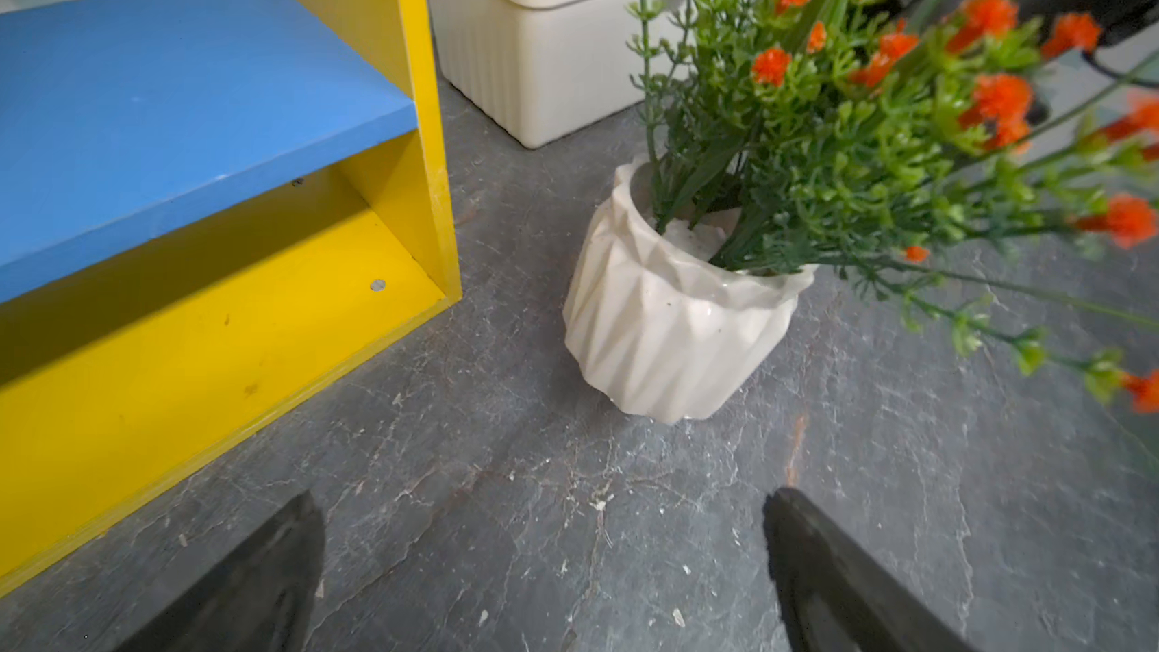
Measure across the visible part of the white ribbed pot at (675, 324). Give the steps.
True size ≈ 8.1 cm
Edges: (581, 254), (759, 364)
Apparent size = √((759 − 581)² + (364 − 254)²) = 209 px
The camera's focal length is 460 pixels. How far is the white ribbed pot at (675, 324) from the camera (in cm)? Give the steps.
Distance from the camera = focal length × true size / apparent size = 460 × 8.1 / 209 = 17.8 cm
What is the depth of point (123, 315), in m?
0.277
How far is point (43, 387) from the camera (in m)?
0.247
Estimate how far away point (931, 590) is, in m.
0.223
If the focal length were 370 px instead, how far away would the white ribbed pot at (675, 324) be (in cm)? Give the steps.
Distance from the camera = focal length × true size / apparent size = 370 × 8.1 / 209 = 14.3 cm
